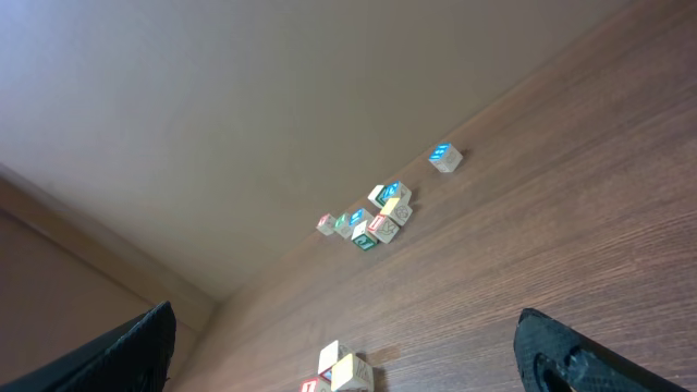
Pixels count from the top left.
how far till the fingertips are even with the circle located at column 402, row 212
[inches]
approx. 15.3 in
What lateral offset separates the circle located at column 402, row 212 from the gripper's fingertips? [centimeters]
right: 8.1 cm
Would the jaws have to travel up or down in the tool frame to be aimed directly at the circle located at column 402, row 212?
down
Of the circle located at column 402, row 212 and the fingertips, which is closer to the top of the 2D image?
the circle located at column 402, row 212
